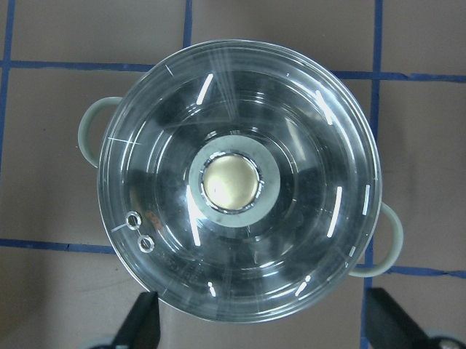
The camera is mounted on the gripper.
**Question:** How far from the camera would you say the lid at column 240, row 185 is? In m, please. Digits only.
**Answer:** 0.231

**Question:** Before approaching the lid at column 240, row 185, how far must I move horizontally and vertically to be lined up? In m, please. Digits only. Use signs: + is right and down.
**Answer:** (-0.008, -0.045)

